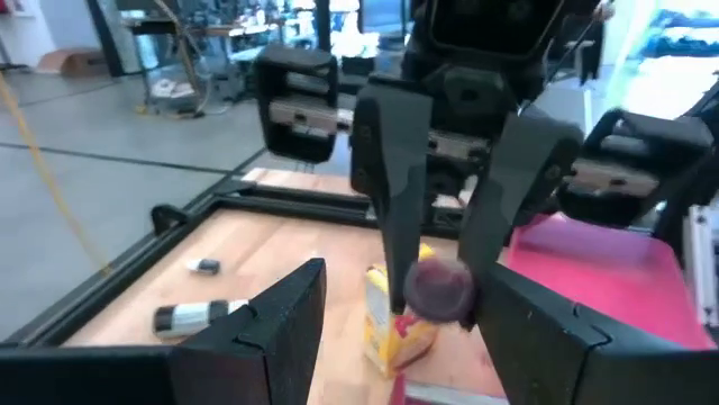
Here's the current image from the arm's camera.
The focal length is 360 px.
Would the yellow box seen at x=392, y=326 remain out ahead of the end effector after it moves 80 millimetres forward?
yes
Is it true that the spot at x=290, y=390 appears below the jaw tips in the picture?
yes
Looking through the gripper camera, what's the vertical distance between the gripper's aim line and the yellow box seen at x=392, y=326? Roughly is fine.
161 millimetres down
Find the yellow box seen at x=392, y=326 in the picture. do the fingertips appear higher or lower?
higher
